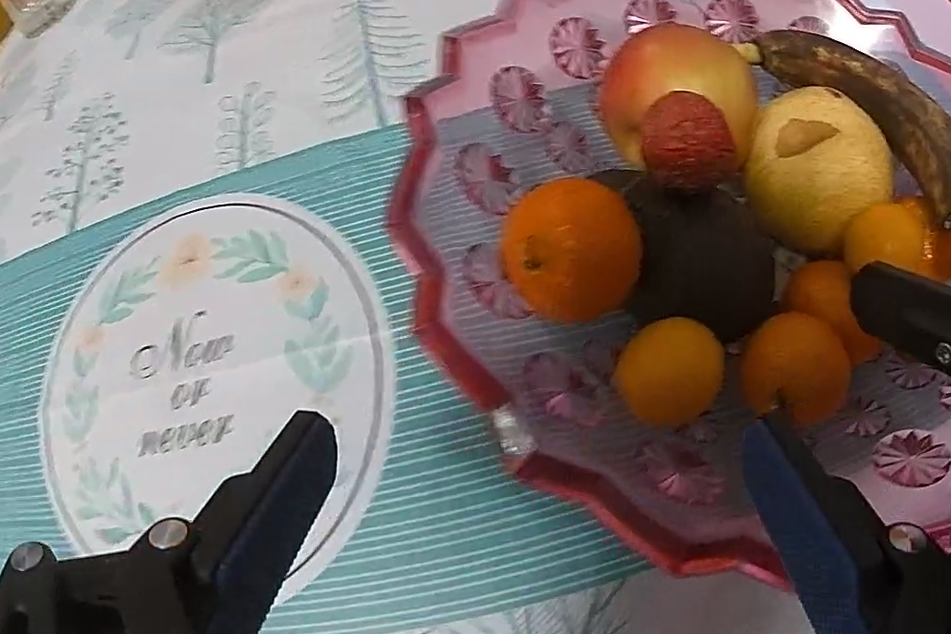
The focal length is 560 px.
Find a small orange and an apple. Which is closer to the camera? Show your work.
Small orange: pixel (568, 240), depth: about 15.8 cm
Apple: pixel (664, 59), depth: about 18.9 cm
Comparison: 15.8 < 18.9
Closer: small orange
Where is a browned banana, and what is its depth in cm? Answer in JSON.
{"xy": [928, 142], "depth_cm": 17.6}
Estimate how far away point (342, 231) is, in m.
0.245
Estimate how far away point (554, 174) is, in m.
0.225
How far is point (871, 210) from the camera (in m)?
0.173
